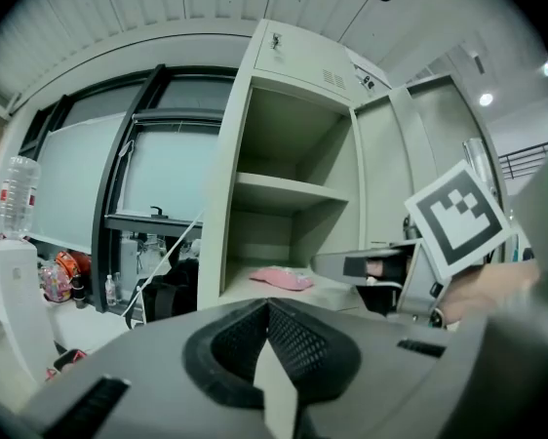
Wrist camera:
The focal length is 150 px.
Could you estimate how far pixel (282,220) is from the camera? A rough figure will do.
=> 25 inches.
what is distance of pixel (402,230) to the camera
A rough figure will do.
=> 8 inches, roughly.
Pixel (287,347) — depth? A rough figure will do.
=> Somewhere near 3 inches.
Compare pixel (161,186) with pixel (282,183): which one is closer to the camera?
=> Should be pixel (282,183).
